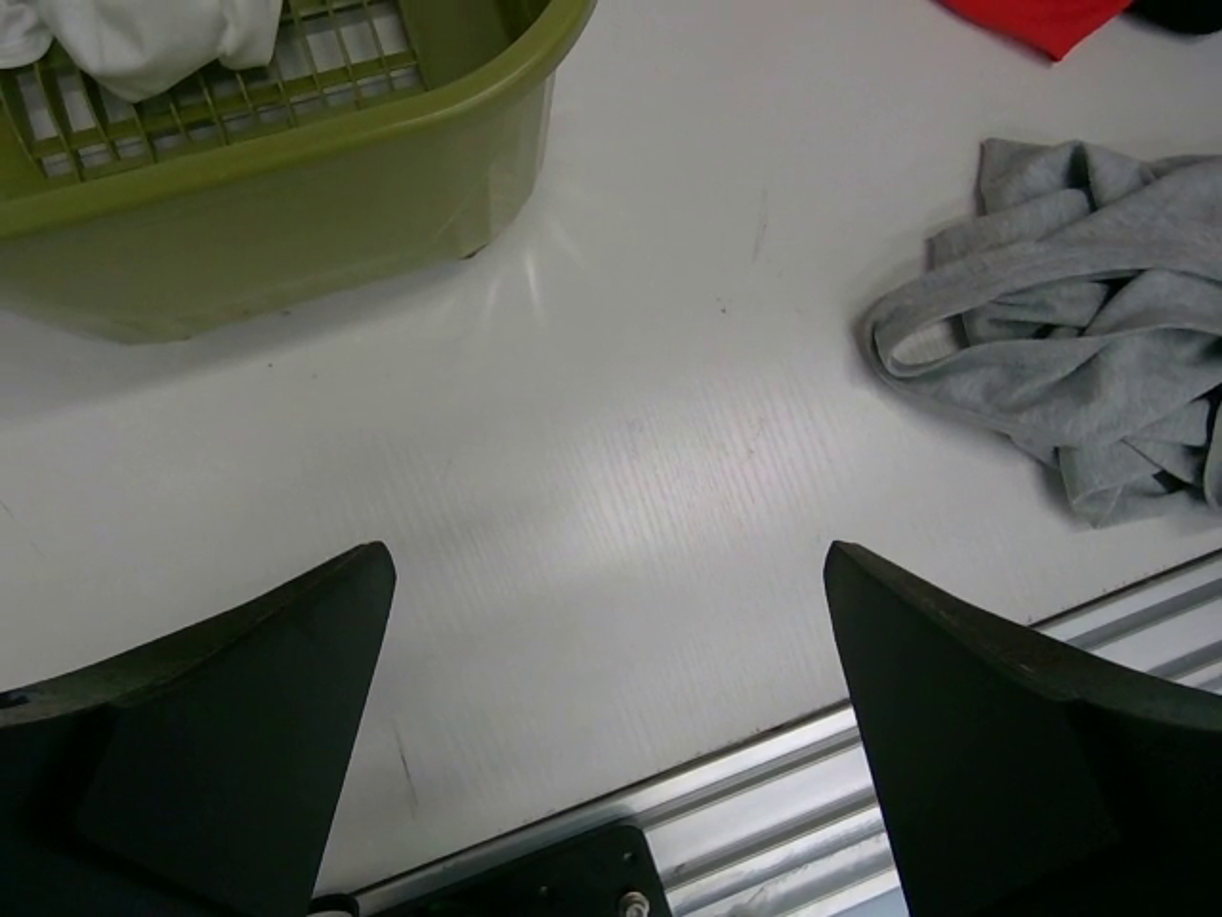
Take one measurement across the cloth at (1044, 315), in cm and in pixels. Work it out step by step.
Physical span ≈ 15.6 cm
Opposite edges: (1044, 148), (1044, 459)
Span in the image = 459 − 148 = 311 px
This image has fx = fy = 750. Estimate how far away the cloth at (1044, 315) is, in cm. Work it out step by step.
Distance from the camera = focal length × physical span / span in the image = 750 × 15.6 / 311 = 37.6 cm
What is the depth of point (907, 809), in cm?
11.0
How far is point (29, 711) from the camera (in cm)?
6.8
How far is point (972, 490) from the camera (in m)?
0.38
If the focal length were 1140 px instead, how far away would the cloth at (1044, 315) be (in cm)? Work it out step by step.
Distance from the camera = focal length × physical span / span in the image = 1140 × 15.6 / 311 = 57.2 cm
